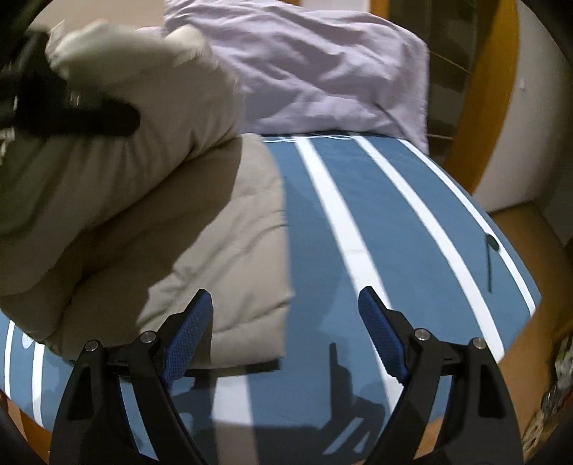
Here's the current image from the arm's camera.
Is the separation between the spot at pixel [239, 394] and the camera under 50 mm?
no
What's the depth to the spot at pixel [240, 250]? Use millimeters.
155 mm
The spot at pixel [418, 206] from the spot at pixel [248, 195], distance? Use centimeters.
23.6 cm
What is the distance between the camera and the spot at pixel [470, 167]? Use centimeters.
95.1 cm
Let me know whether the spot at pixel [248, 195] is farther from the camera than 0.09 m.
yes
